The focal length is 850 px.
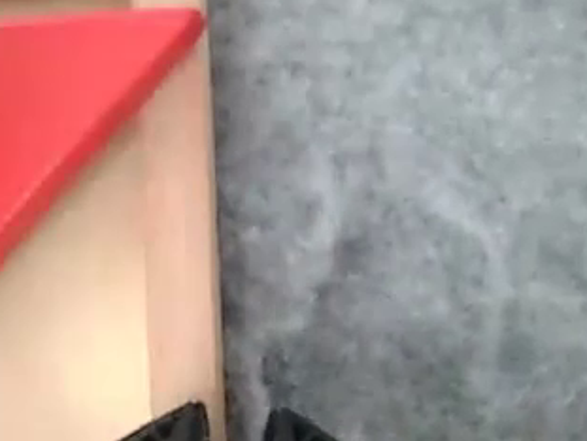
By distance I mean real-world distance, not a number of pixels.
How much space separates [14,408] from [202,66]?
59 millimetres

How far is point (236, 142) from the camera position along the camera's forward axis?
13.0 centimetres

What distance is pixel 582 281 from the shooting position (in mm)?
124

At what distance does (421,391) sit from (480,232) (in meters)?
0.025

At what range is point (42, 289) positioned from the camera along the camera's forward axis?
12.8 centimetres

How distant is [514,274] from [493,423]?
0.86 inches

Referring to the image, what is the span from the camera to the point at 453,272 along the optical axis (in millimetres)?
125

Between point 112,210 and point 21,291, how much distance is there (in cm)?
1.9

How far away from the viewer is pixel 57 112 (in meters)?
0.117

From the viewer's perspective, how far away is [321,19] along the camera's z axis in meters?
0.131

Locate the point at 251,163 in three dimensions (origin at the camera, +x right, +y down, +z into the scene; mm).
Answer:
(-6, -9, 129)

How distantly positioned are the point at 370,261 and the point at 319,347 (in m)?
0.015

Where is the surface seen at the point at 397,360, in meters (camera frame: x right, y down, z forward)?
(0.015, 0.021, 0.124)

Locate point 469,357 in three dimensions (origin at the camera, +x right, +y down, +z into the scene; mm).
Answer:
(26, 20, 124)

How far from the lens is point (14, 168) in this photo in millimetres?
117

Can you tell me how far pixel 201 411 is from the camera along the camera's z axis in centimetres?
11.7

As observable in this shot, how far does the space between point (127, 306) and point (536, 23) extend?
0.240 feet

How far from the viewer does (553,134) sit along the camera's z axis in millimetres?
127
